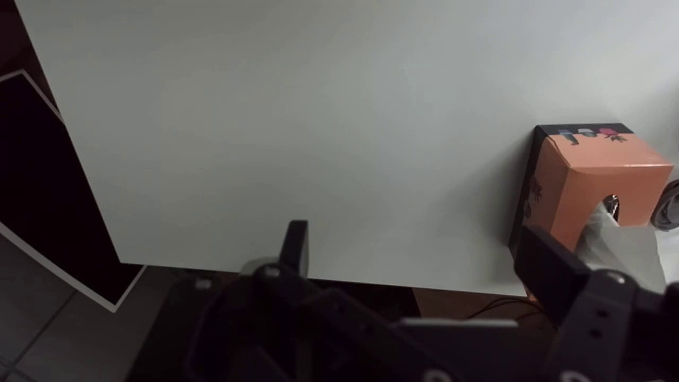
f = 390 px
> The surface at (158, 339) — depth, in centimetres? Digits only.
9
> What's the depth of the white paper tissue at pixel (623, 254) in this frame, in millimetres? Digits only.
464
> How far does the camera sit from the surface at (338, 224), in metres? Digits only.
0.70
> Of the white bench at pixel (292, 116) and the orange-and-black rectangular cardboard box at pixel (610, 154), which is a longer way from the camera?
white bench
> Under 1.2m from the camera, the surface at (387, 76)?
Yes
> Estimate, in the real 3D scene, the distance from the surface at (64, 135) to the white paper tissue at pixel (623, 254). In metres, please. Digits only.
1.50
